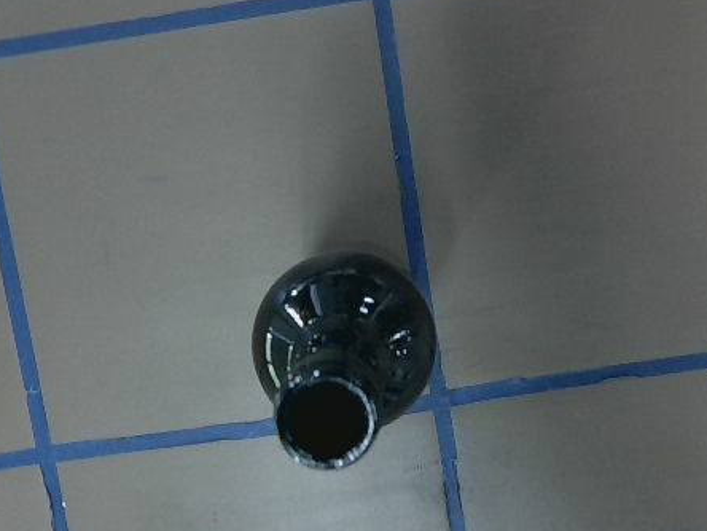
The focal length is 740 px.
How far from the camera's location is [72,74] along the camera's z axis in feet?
1.413

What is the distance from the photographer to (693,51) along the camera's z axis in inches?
16.30

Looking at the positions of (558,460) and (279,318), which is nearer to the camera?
(279,318)

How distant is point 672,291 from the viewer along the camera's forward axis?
1.398ft

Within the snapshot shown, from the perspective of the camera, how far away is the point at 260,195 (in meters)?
0.432

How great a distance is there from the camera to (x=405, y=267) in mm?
432

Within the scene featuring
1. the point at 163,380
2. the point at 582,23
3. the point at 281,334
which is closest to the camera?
the point at 281,334

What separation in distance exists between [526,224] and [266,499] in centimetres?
22.8

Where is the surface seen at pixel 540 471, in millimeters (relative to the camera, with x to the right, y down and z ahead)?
(113, 125, 439)

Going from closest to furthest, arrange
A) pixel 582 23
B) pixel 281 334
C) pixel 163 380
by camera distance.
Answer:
pixel 281 334 → pixel 582 23 → pixel 163 380

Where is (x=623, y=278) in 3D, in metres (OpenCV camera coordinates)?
(0.158, 0.007, 0.427)

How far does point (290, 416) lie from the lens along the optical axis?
0.622 feet

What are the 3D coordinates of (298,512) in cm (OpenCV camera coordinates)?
(-3.4, 15.1, 44.8)

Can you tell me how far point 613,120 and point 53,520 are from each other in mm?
413

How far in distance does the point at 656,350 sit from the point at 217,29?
31.6cm

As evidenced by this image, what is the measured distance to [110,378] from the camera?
17.56 inches

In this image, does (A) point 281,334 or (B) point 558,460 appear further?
(B) point 558,460

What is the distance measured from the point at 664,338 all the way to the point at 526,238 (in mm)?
102

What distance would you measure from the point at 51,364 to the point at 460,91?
29.0cm

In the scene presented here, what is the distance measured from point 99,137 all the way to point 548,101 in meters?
0.259

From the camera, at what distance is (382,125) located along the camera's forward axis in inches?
16.75

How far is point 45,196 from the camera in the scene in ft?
1.437

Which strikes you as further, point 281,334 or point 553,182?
point 553,182
